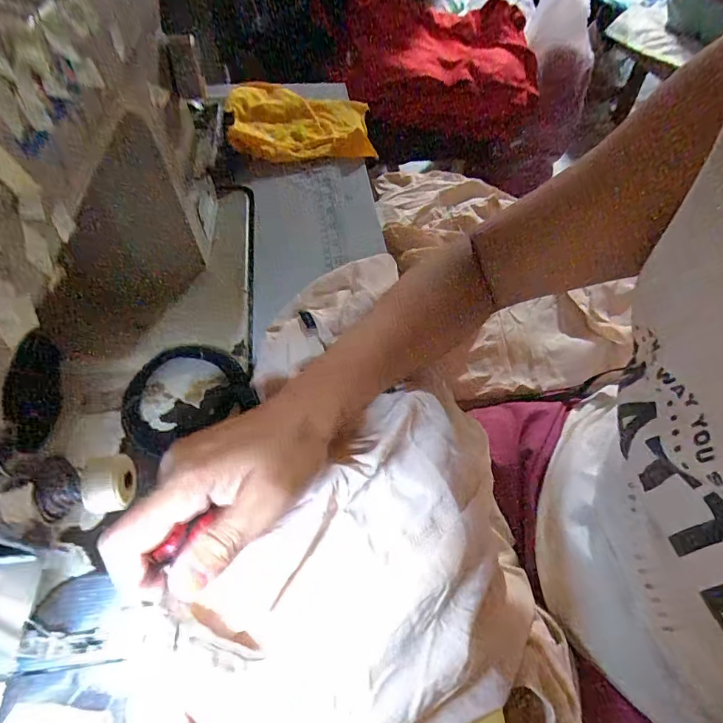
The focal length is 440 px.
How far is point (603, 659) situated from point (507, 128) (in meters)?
1.380

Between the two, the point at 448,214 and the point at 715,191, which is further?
the point at 448,214

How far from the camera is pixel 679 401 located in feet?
0.761

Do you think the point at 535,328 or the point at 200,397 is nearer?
the point at 200,397

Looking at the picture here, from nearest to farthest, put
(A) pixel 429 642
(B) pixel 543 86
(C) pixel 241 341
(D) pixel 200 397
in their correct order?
(A) pixel 429 642 < (D) pixel 200 397 < (C) pixel 241 341 < (B) pixel 543 86

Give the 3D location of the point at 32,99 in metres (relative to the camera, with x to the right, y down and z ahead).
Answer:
(-0.129, -0.102, 0.172)

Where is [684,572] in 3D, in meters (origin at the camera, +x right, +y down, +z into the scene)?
(0.171, 0.112, 0.233)

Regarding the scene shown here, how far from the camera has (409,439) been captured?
0.284 m

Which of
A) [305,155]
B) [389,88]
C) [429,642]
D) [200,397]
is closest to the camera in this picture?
[429,642]

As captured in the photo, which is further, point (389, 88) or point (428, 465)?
point (389, 88)

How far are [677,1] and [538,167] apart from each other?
795 millimetres

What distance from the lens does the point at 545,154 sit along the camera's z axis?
142.4cm

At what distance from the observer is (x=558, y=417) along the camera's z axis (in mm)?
431

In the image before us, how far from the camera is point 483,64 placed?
119.4cm

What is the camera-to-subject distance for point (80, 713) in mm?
214

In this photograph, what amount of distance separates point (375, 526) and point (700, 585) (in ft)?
0.556

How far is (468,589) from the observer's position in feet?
0.776

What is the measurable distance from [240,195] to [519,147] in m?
1.185

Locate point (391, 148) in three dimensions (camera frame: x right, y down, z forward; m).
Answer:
(0.083, -0.588, 1.213)

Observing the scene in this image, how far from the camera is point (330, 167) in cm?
49.5

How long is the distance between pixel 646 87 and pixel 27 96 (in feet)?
9.486

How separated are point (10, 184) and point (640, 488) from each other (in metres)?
0.344

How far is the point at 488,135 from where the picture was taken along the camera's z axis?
1.302 meters
